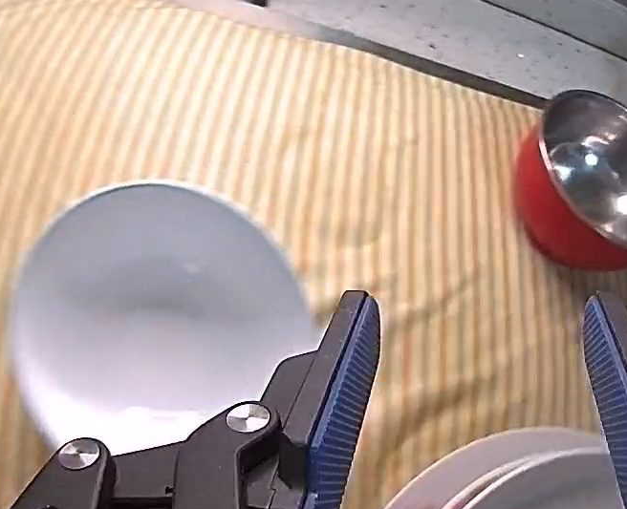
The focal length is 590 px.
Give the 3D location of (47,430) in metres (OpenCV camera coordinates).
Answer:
(-0.091, 0.059, 0.175)

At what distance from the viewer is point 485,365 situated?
0.285 metres

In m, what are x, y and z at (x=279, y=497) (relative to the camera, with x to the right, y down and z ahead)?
(-0.006, 0.034, 0.078)

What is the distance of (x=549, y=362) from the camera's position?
294 millimetres

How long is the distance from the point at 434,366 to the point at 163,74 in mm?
204

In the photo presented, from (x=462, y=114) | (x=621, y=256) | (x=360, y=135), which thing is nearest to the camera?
(x=621, y=256)

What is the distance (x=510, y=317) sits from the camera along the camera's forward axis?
11.79 inches

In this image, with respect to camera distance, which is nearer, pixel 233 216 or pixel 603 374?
pixel 603 374

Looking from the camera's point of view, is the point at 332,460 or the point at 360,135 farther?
the point at 360,135

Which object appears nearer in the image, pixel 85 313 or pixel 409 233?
pixel 85 313

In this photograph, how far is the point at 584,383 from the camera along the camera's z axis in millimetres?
296

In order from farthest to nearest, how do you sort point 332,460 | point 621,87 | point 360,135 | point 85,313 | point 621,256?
point 621,87
point 360,135
point 621,256
point 85,313
point 332,460

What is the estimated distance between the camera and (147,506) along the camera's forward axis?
0.079 metres

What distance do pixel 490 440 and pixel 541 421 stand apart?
0.056m

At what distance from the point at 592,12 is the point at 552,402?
35.6 cm

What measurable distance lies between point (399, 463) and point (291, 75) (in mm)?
214

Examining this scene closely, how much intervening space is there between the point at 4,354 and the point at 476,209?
10.17 inches

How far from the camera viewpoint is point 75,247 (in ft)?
0.668

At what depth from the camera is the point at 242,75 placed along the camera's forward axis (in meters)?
0.317

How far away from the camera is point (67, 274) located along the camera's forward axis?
0.667ft

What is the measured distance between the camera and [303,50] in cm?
34.2

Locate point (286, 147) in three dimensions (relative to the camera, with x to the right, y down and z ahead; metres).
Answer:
(-0.015, -0.055, 0.307)

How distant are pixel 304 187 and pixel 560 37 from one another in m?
0.323
